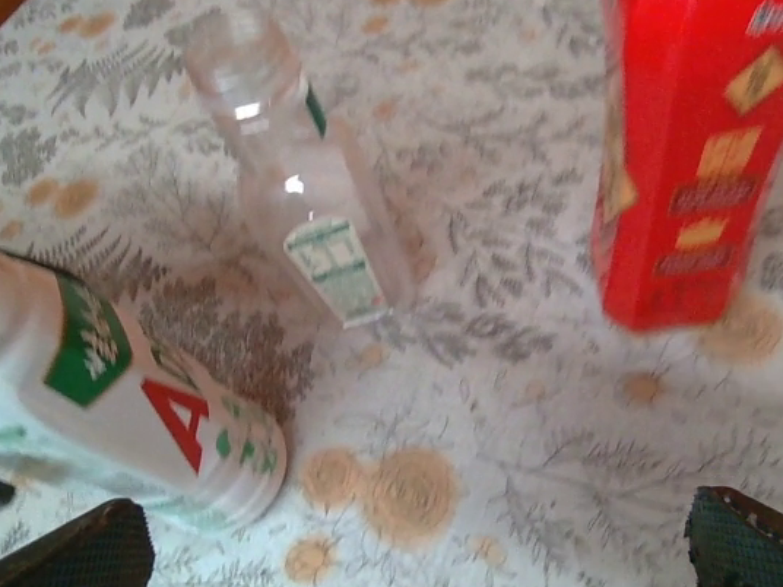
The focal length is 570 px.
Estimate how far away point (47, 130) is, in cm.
50.3
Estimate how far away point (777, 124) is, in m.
0.165
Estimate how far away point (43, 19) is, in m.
0.614
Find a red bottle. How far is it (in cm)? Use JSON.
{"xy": [697, 151], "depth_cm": 17.4}
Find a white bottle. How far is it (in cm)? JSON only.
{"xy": [101, 384], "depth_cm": 17.1}
